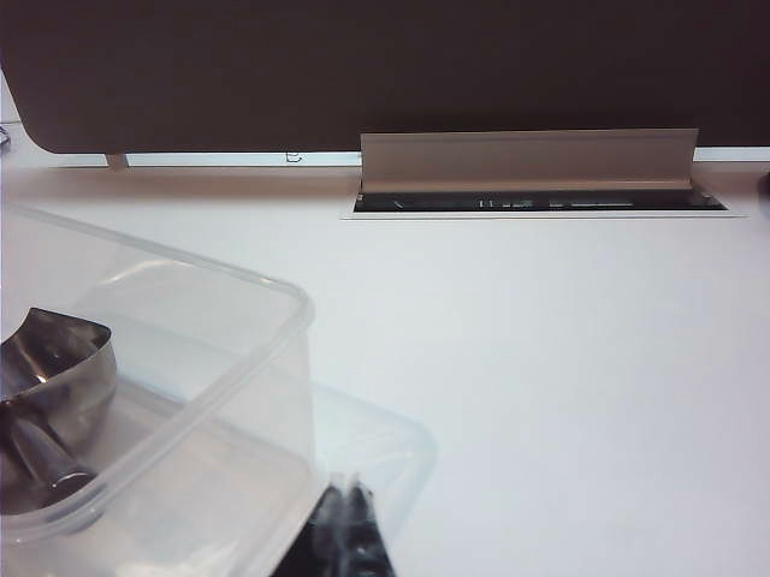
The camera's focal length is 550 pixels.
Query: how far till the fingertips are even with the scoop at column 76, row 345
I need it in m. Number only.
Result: 0.186
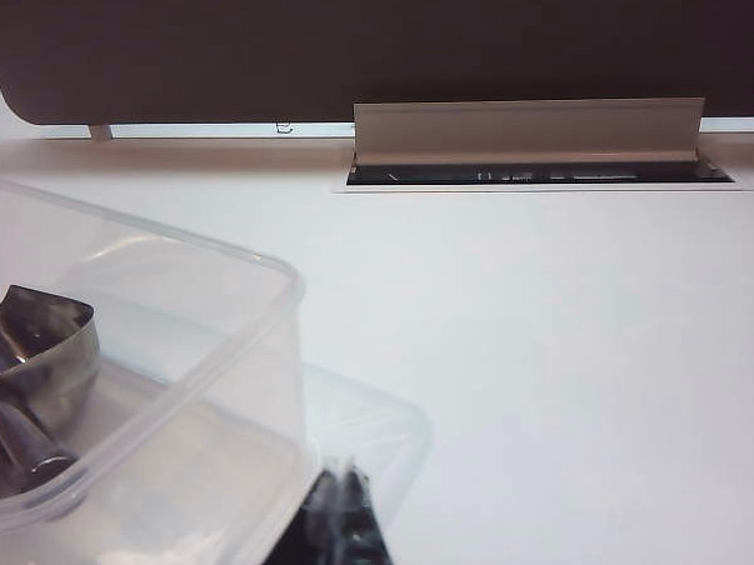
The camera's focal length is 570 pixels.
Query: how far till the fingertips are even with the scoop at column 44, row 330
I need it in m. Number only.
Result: 0.187
